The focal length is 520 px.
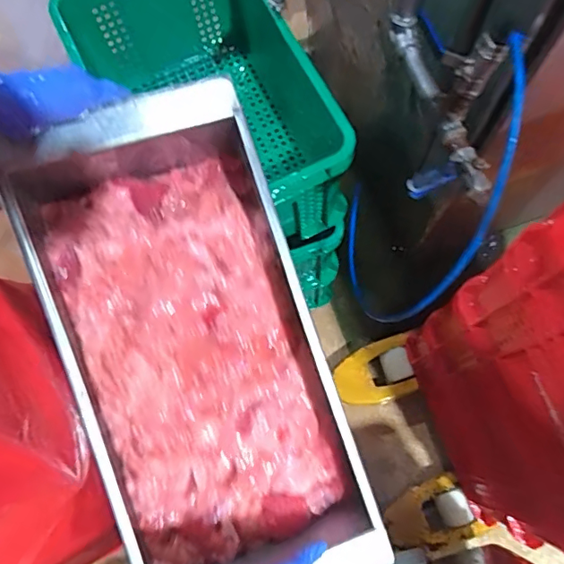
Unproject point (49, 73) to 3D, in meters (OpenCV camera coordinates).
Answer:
(-0.217, -0.195, 0.496)

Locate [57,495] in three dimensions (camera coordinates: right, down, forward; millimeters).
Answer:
(-188, 179, 442)

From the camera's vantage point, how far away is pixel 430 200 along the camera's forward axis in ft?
3.357

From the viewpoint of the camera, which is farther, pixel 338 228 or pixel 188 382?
pixel 338 228

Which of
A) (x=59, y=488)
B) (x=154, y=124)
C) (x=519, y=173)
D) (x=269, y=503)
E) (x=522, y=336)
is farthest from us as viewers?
(x=519, y=173)

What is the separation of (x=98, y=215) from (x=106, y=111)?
0.149m

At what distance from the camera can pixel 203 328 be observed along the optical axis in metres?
0.654

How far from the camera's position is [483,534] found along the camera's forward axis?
122.9 cm

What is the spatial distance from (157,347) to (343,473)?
0.921 ft

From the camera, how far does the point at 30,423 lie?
17.11 inches

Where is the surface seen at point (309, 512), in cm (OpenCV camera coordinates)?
(3.3, 28.1, 62.8)

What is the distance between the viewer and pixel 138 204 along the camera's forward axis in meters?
0.671

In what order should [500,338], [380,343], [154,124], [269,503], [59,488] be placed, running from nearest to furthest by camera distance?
[59,488] < [154,124] < [269,503] < [500,338] < [380,343]

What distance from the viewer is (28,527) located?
0.435m

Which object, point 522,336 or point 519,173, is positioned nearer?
point 522,336

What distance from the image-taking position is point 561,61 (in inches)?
25.85

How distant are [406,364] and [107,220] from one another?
95.7cm

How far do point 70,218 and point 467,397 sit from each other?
87.7 cm

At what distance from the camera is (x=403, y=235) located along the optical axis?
1401 mm

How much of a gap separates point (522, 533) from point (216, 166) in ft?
2.964

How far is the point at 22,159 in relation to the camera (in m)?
0.539

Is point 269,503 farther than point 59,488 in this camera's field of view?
Yes

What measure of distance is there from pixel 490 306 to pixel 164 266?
571mm
